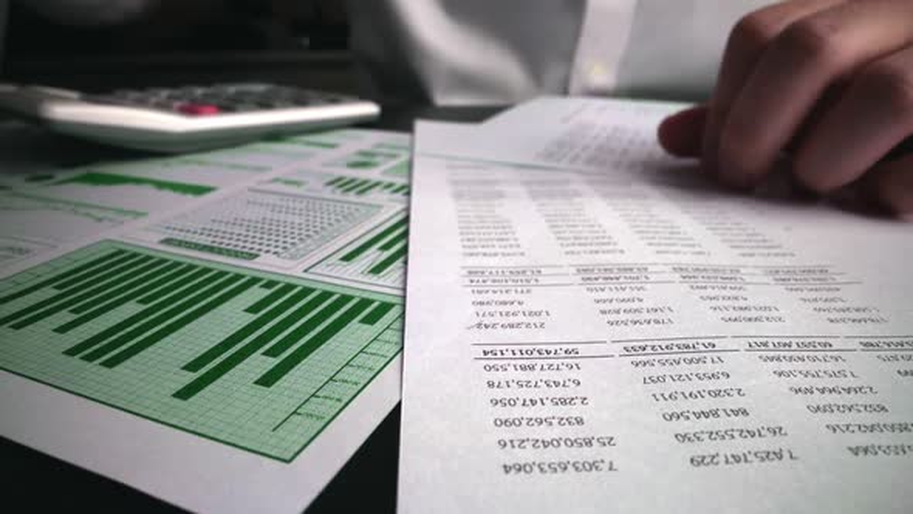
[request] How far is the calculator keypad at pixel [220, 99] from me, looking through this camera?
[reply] 11.5 inches, roughly.
